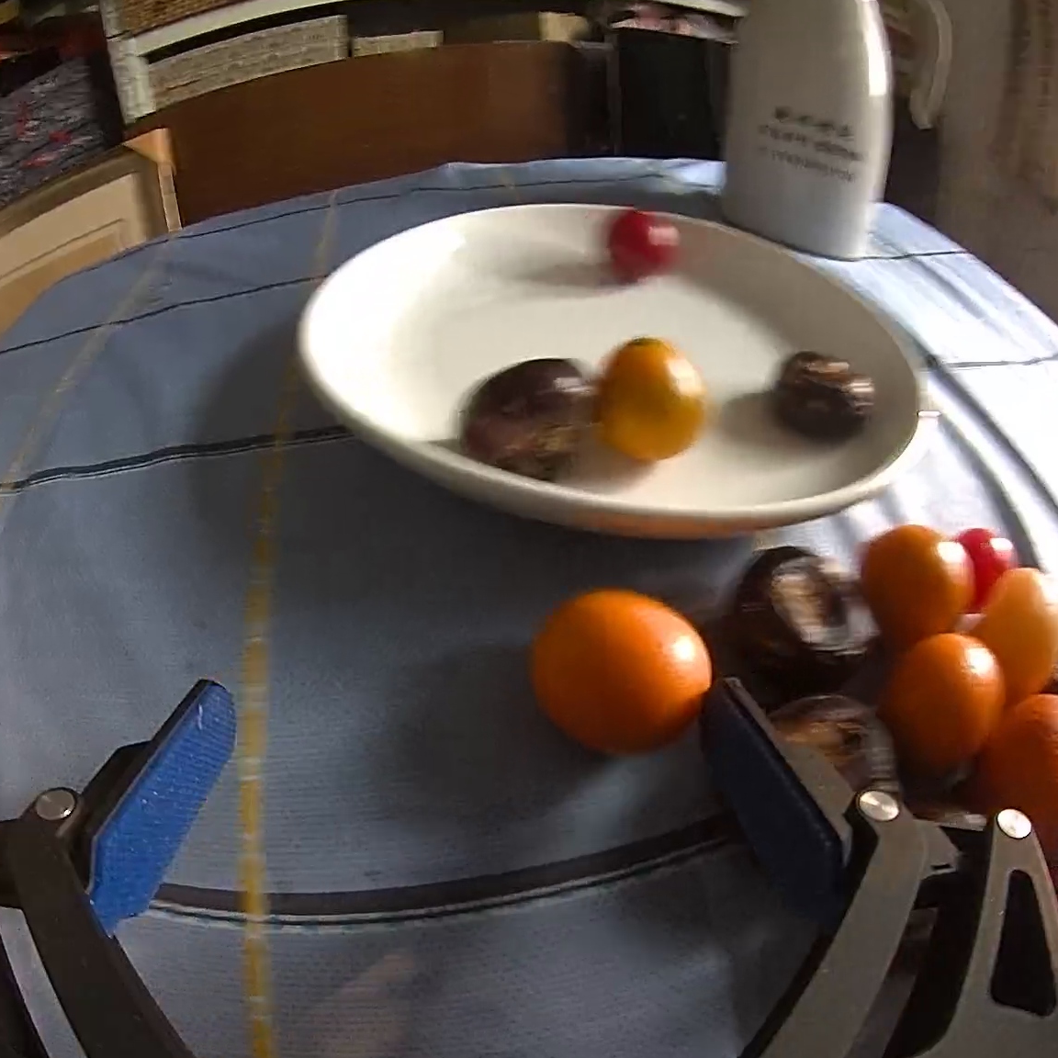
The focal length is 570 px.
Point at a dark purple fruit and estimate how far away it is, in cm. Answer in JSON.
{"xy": [530, 415], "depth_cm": 14.8}
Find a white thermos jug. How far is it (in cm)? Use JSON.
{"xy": [837, 163], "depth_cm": 28.2}
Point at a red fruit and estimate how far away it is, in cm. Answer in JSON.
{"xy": [643, 241], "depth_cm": 24.9}
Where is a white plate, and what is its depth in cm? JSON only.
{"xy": [454, 299], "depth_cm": 26.2}
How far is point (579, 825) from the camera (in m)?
0.115
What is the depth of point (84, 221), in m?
0.788
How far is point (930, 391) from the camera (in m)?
0.216
